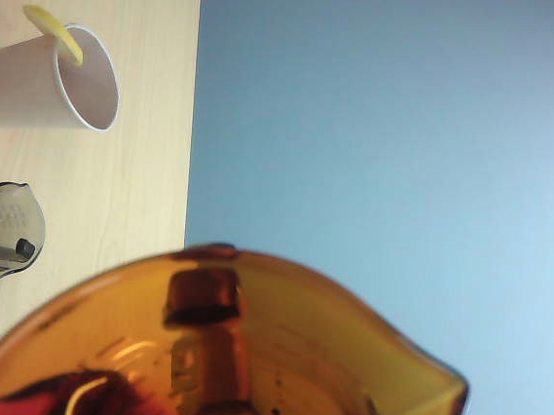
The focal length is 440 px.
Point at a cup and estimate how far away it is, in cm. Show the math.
Pixel: (19, 85)
Edge pixels: (37, 126), (41, 36)
Apparent span = √((41 - 37)² + (126 - 36)²) = 90 px
Real span ≈ 6.3 cm
Distance = focal length · real span / apparent span = 440 · 6.3 / 90 = 30.8 cm
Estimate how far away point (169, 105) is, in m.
0.688
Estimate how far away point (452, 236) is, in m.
0.679
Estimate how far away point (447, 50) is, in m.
0.725
